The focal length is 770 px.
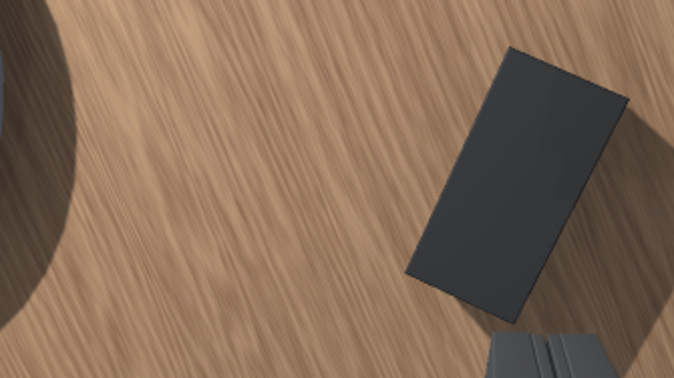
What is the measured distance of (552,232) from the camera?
259mm

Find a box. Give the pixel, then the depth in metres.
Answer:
[516, 183], 0.259 metres

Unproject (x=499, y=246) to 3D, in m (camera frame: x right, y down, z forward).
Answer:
(0.057, 0.020, 0.263)

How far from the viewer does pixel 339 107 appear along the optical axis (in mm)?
304

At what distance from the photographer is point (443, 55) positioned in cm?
29.2

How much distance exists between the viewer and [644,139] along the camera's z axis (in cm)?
27.9

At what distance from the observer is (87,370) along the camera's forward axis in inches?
13.65

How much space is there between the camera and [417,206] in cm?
30.2

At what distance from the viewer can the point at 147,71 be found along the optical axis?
1.051 ft

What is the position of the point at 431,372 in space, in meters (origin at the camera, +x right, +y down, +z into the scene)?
(0.039, 0.076, 0.309)

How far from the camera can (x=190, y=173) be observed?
32.2cm
